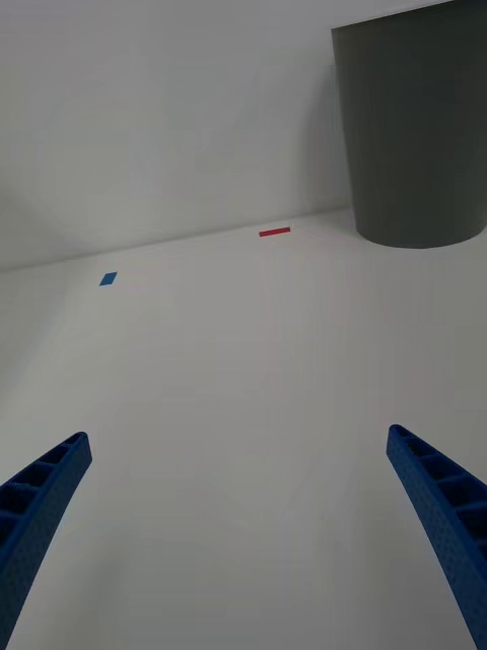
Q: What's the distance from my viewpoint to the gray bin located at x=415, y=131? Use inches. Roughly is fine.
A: 15 inches
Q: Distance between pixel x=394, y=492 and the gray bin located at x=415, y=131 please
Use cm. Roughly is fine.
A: 34 centimetres
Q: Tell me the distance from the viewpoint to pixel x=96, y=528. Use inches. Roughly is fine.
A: 10 inches
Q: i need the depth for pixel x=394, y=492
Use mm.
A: 231 millimetres
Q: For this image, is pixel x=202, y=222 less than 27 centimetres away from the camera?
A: No
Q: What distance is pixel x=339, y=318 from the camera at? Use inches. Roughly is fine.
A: 15 inches
